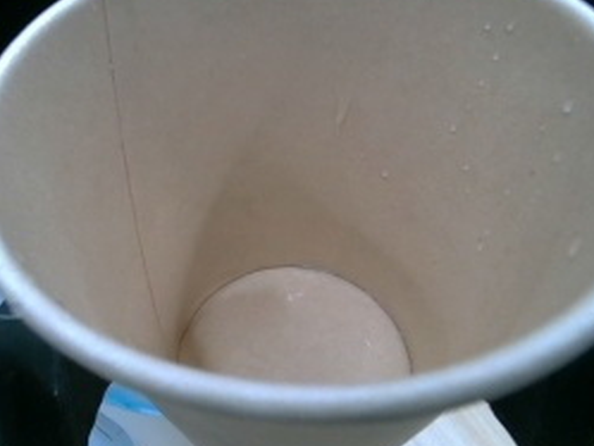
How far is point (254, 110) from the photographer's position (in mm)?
114

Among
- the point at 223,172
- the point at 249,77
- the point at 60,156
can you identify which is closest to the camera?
the point at 60,156

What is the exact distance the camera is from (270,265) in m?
0.163

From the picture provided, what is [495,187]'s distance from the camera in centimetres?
9.3

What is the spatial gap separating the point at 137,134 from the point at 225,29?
26 millimetres

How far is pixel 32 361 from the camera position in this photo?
0.217 ft

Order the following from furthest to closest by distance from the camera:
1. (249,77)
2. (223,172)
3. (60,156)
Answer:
(223,172) → (249,77) → (60,156)

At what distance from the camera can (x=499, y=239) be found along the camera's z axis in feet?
0.307

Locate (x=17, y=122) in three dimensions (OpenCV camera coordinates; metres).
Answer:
(-0.038, -0.014, 0.067)

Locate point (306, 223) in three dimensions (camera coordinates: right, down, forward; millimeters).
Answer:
(2, 0, 149)

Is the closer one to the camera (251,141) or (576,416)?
(576,416)

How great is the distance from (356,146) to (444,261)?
0.032 metres

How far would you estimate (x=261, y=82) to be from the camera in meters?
0.107

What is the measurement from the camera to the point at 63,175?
0.256 feet

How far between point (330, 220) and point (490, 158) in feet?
0.192

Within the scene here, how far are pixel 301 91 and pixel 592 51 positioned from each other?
54 mm

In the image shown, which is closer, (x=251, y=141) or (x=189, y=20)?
(x=189, y=20)

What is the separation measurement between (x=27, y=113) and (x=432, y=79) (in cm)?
6.8

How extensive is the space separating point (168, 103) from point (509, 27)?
60 mm

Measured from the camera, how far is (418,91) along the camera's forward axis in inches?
3.87

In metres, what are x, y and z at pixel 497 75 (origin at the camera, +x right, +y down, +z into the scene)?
(0.032, -0.024, 0.087)

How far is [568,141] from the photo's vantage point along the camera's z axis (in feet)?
0.253
